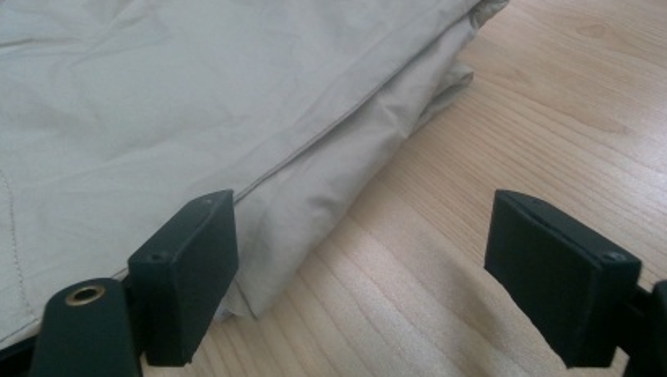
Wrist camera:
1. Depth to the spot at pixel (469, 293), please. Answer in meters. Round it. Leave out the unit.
0.11
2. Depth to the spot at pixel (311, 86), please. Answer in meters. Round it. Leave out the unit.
0.13
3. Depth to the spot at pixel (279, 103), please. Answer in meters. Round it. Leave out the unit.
0.13
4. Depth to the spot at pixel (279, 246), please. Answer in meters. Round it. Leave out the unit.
0.10
